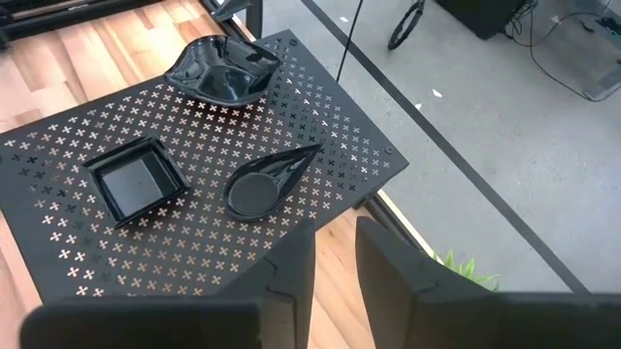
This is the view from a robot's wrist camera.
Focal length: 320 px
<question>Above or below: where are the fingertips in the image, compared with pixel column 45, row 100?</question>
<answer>below</answer>
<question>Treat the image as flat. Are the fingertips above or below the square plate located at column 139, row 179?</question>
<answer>below</answer>
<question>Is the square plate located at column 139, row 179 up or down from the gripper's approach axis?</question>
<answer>down</answer>
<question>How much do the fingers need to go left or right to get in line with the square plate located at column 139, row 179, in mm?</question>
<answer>left 150 millimetres</answer>
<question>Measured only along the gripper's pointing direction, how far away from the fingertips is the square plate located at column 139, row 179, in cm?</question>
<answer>~14.4 centimetres</answer>
